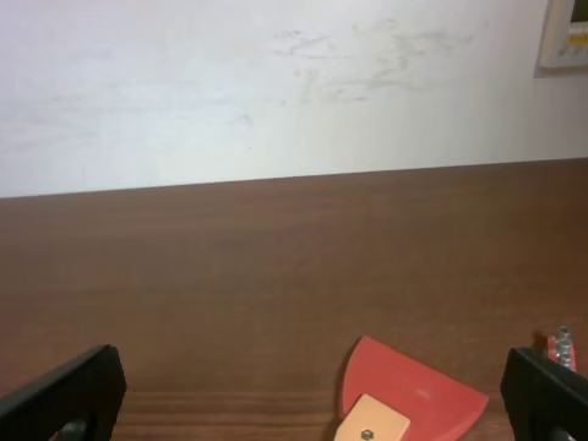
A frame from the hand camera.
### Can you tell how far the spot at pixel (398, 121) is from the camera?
Looks like 59.3 cm.

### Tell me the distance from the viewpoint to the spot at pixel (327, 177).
Its depth is about 62.5 cm.

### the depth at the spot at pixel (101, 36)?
Somewhere near 54.7 cm.

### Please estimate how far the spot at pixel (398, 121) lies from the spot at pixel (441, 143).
They're about 7.7 cm apart.

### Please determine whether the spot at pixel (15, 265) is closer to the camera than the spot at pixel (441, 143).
yes

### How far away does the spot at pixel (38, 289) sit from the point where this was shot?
Close to 43.0 cm.

